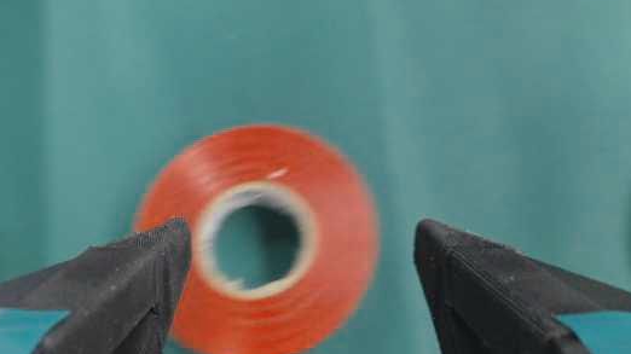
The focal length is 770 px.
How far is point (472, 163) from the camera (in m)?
0.26
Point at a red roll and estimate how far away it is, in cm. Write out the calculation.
Location: (281, 167)
Endpoints: (225, 132), (301, 351)
Size in pixels = sqrt((301 - 225)**2 + (351 - 132)**2) = 232 px
Actual size ~ 7.2 cm
Depth = focal length * actual size / size in pixels = 770 * 7.2 / 232 = 23.9 cm
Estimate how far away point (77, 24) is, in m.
0.27
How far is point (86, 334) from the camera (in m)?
0.11
